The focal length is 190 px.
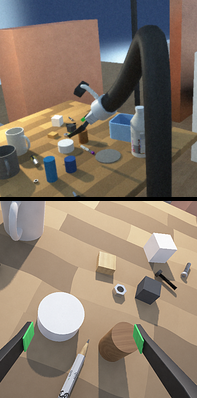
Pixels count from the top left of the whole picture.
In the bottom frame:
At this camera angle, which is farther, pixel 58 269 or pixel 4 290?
pixel 58 269

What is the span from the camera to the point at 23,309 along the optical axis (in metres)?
0.25

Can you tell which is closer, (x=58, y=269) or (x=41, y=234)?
(x=58, y=269)

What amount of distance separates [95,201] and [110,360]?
0.35 meters

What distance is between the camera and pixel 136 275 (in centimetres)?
35.2

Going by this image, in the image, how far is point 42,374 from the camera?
0.726 ft

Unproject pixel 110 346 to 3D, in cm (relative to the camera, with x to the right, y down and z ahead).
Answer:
(1.4, 5.7, 22.4)

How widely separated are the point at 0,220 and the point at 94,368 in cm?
29.3

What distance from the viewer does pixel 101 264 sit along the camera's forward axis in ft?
1.04

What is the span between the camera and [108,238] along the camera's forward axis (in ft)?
1.25

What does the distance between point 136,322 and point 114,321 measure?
1.49 inches

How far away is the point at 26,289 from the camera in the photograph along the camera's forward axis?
0.882 ft

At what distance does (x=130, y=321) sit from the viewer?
298 millimetres

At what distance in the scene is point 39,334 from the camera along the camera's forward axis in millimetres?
244

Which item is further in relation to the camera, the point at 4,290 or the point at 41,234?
the point at 41,234

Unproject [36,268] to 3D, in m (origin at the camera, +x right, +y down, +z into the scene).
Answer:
(-0.099, -0.050, 0.292)

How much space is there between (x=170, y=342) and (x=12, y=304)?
0.24 metres
